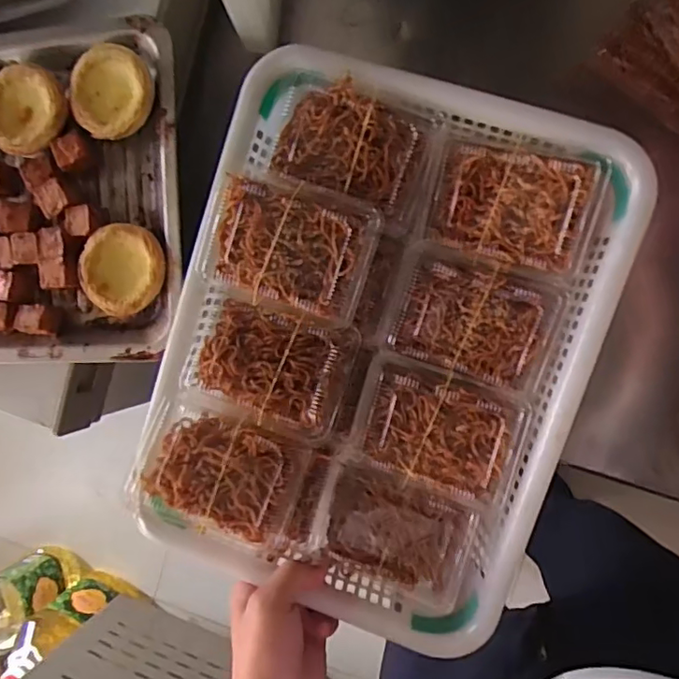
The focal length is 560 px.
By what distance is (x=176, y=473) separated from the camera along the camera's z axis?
0.404m

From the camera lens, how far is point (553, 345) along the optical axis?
39.7cm

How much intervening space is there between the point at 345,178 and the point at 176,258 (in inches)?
5.87

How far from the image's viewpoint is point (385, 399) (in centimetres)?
41.1

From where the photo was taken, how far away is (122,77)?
0.440m

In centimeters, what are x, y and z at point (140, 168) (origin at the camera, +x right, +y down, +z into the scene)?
(-16.5, -14.2, 46.5)

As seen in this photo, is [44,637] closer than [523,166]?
No

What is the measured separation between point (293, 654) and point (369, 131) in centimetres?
35.9

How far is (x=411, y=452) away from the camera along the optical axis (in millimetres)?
407

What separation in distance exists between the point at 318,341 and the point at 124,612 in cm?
115.5

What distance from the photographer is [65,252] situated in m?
0.453

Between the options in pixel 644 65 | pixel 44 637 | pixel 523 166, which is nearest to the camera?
pixel 523 166

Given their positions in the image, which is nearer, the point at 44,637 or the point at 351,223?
the point at 351,223

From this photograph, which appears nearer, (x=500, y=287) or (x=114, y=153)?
(x=500, y=287)

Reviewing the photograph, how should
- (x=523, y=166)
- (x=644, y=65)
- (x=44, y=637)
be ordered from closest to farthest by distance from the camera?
(x=523, y=166), (x=644, y=65), (x=44, y=637)

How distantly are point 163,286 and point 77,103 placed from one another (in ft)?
0.529

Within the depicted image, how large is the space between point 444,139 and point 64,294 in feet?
1.108

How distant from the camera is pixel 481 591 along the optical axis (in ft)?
1.324

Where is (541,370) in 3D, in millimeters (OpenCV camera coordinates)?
(144, 22, 400)

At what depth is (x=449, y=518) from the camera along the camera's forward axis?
0.421 m

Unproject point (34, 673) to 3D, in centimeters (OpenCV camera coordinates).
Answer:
(-54.7, 59.9, 101.3)

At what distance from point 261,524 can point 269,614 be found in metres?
0.058

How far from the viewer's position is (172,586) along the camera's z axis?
5.083 ft
